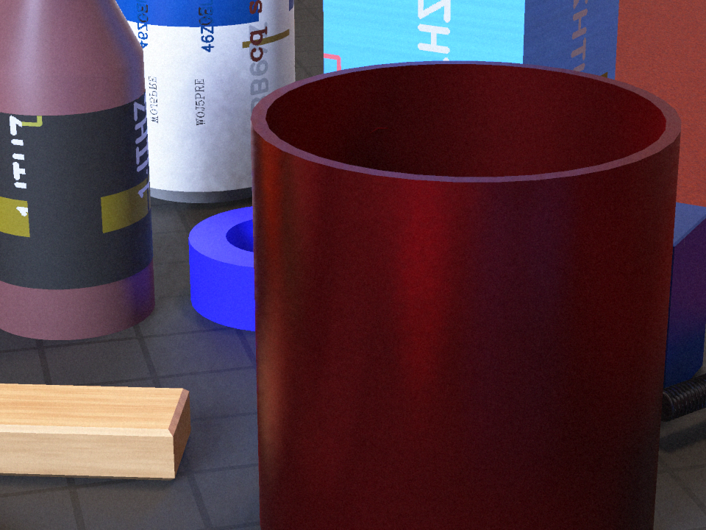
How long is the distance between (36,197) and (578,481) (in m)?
0.187

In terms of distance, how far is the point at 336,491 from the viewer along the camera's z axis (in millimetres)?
345

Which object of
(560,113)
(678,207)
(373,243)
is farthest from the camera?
(678,207)

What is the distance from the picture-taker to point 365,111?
389 mm

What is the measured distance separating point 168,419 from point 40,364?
73mm

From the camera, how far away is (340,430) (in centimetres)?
34.0

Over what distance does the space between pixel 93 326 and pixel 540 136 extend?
0.150 m

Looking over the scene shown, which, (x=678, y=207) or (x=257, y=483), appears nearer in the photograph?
(x=257, y=483)

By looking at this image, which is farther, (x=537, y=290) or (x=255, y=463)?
(x=255, y=463)

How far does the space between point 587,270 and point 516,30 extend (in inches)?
7.31

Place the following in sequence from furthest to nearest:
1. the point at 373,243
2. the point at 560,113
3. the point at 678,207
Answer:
the point at 678,207
the point at 560,113
the point at 373,243

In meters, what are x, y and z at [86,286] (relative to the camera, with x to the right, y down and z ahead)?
(-0.072, 0.006, 0.474)

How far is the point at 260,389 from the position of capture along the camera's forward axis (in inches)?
14.30

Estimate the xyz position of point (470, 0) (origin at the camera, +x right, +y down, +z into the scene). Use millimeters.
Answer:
(34, -76, 502)

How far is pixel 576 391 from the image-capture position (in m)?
0.333

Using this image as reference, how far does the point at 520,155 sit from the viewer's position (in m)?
0.395

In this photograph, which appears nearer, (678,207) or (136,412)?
(136,412)

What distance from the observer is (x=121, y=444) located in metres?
0.399

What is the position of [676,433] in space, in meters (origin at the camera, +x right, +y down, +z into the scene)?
(0.079, 0.041, 0.425)

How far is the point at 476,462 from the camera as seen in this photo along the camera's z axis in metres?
0.333

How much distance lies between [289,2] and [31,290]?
0.506ft

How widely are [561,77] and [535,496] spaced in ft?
0.322

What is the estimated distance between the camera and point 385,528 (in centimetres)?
34.2
